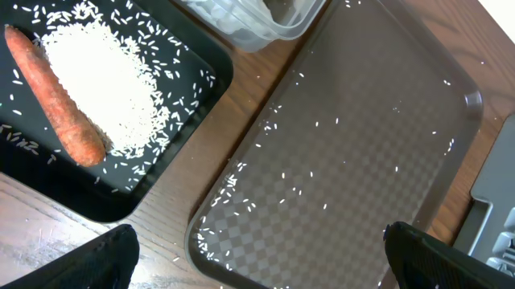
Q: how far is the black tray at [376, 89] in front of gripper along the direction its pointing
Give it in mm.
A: roughly 271 mm
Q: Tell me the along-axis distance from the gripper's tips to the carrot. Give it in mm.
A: roughly 127 mm
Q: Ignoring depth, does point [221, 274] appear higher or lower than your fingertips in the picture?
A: lower
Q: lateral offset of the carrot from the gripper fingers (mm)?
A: 152 mm left
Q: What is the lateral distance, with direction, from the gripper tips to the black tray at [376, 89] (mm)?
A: 154 mm right
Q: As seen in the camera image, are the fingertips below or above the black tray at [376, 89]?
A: below
